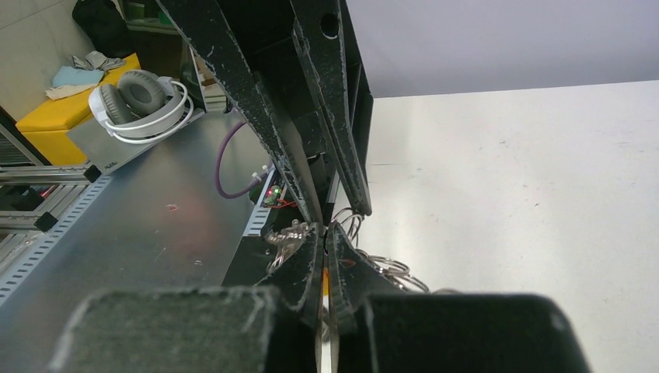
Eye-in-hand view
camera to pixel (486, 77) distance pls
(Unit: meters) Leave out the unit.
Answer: 0.668
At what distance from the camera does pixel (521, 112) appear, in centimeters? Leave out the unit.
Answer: 57.2
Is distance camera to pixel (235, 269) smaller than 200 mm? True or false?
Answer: False
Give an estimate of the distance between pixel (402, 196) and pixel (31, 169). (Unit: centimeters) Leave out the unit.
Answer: 78.3
